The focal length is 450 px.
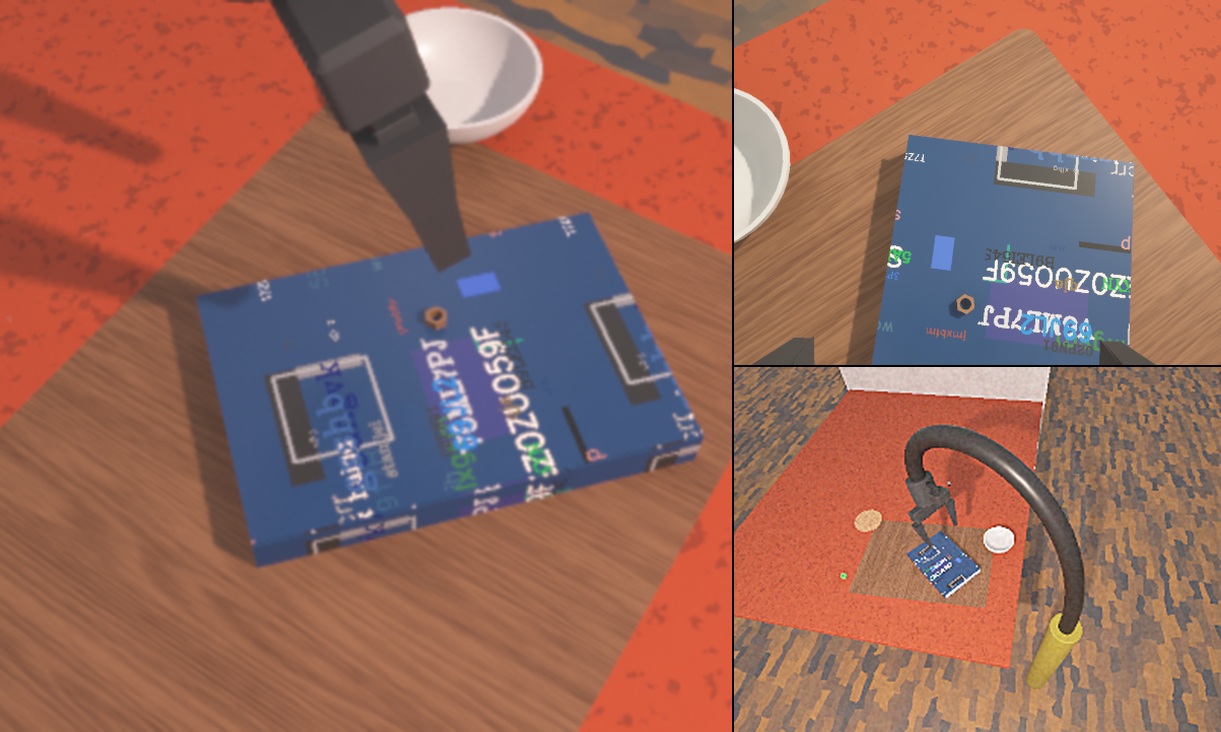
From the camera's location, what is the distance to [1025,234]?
0.271m

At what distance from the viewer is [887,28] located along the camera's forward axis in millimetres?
324

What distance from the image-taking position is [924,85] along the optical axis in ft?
1.031

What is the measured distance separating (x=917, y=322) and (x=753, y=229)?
0.358ft

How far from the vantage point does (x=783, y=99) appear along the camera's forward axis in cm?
30.5

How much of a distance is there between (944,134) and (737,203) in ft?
0.469

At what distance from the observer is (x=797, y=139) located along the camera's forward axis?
299mm

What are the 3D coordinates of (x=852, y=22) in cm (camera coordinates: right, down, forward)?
(-9.2, -11.8, 32.3)

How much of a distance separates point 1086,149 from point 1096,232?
64 millimetres

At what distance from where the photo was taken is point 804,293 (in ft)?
0.900

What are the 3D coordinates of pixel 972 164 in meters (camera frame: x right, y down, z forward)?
(-0.004, -0.011, 0.280)

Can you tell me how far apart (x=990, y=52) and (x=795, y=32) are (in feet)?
0.468

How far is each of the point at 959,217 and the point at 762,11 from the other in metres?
1.070

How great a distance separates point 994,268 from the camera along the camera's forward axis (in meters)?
0.265

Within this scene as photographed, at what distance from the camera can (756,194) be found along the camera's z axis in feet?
0.930

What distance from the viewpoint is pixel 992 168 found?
280mm

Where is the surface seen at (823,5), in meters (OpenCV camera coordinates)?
(-0.114, -0.131, 0.325)
